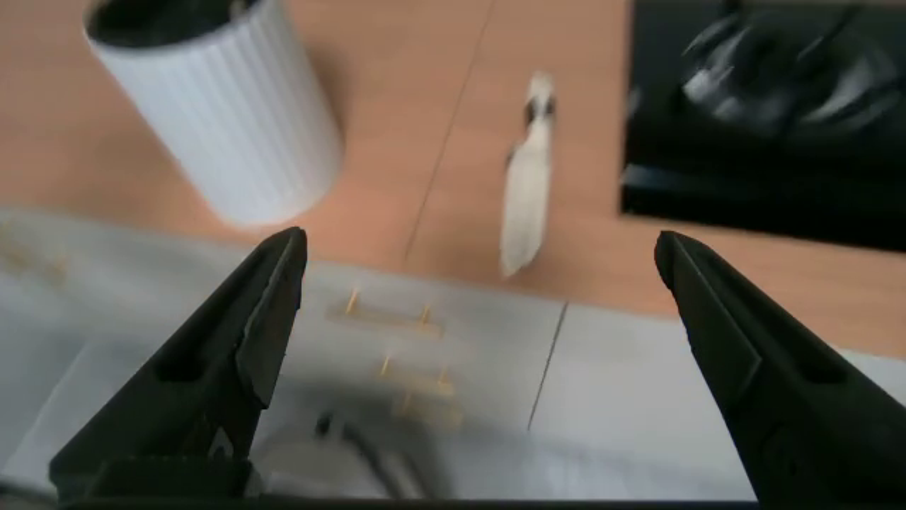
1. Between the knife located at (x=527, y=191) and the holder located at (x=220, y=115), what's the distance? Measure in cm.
26.3 cm
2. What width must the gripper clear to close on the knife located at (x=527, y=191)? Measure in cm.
4.2 cm
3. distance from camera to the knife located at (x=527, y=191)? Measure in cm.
43.2 cm
